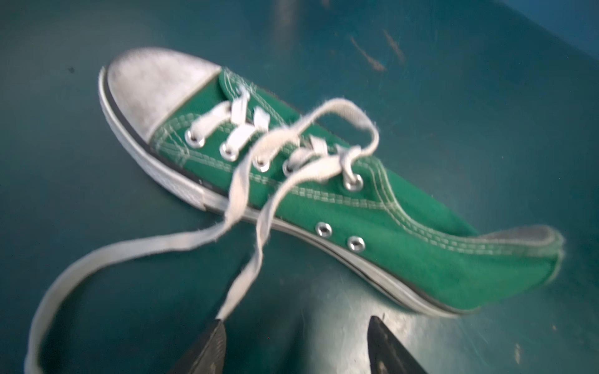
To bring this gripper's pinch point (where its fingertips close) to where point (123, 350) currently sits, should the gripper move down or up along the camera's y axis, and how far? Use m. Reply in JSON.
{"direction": "down", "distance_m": 0.018}

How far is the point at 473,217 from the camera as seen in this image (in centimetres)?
17.3

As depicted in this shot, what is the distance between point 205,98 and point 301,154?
0.063 meters

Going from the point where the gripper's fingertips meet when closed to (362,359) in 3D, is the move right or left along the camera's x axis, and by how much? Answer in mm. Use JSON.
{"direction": "right", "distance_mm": 40}

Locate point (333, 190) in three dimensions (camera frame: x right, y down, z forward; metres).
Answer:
(0.019, -0.004, 0.105)

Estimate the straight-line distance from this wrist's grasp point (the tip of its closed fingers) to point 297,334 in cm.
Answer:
3.3

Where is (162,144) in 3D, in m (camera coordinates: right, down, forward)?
(-0.068, -0.027, 0.107)

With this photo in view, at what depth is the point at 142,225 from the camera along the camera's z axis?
124 millimetres

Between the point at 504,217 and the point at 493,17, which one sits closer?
the point at 504,217

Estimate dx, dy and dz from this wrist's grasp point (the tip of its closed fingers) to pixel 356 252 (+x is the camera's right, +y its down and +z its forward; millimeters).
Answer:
(33, -25, 17)

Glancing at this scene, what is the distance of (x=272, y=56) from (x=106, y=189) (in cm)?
16.6

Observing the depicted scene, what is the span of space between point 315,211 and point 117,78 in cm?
12.4

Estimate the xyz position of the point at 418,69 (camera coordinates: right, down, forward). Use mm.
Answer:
(137, -136, 231)

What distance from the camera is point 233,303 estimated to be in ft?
0.388

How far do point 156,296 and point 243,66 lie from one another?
176 mm

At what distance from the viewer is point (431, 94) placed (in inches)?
8.67

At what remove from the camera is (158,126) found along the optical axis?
10.6 centimetres

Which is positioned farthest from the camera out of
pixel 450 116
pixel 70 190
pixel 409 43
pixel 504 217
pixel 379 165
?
pixel 409 43

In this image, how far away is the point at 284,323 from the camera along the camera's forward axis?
0.394 feet

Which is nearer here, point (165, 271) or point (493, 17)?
point (165, 271)

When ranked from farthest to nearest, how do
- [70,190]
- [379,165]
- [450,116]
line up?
[450,116] → [70,190] → [379,165]

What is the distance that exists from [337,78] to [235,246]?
0.566 feet

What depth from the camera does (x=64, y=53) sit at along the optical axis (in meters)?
0.155

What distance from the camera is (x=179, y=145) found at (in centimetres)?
10.7

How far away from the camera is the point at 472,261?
100 millimetres

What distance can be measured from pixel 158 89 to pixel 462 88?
29.5 centimetres
